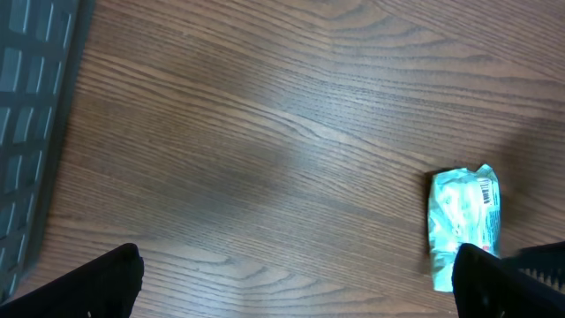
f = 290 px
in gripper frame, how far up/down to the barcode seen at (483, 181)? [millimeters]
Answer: down by 76 mm
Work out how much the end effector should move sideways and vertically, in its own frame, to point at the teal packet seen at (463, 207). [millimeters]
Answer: right by 184 mm, then down by 99 mm
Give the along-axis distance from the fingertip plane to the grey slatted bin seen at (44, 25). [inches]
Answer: 5.4 in
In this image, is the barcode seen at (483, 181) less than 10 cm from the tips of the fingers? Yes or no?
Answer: no
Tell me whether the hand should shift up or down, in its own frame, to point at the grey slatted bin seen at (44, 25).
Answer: up
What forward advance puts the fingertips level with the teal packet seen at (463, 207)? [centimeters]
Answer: 17.0 cm
